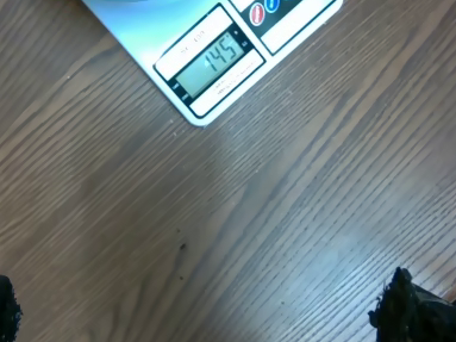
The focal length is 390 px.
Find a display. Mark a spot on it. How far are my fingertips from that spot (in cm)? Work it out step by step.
Where the fingertips would meet: at (202, 298), depth ~ 9.5 cm
Display: at (208, 66), depth ~ 29.1 cm
Forward = object depth - fingertip depth = 29.1 - 9.5 = 19.6 cm
Right of the fingertips ~ 0.3 cm
Down from the fingertips ~ -10.6 cm
Straight-line distance = sqrt(forward**2 + right**2 + down**2) = sqrt(19.6**2 + 0.3**2 + (-10.6)**2) = 22.3 cm
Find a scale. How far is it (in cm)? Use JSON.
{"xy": [211, 31], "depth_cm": 28.5}
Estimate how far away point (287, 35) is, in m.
0.291
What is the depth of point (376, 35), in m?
0.309
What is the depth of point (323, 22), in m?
0.292
